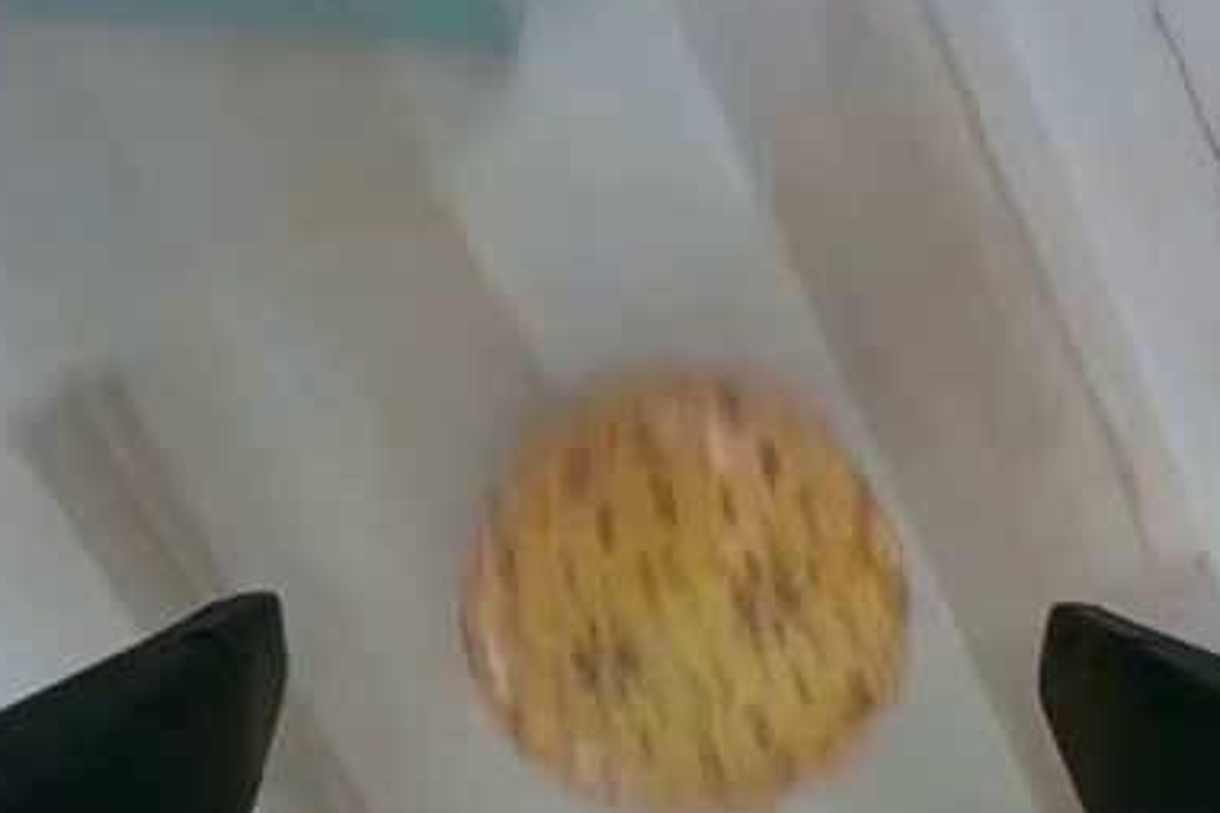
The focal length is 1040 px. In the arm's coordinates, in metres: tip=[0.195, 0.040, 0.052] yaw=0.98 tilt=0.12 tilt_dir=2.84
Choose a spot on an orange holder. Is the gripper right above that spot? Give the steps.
Orange holder: pixel (686, 590)
Spot straight below the gripper: (656, 546)
Gap right in the image ~ 0.004 m
Gap up in the image ~ -0.006 m
Image right, in the arm's axes = (cos(yaw), sin(yaw)) = (cos(0.98), sin(0.98)) = (0.557, 0.830)
Image up, in the arm's axes = (-sin(yaw), cos(yaw)) = (-0.830, 0.557)
Move = gap right * image right + gap up * image up = 0.004 * (0.557, 0.830) + (-0.006) * (-0.830, 0.557) = (0.007, 0.000) m
Target = tip + move = (0.195, 0.040) + (0.007, 0.000) = (0.202, 0.040) m
Distance to move = sqrt(0.007**2 + 0.000**2) = 0.007 m
Lined up (within 0.02 m)? 0.007 < 0.02, so yes
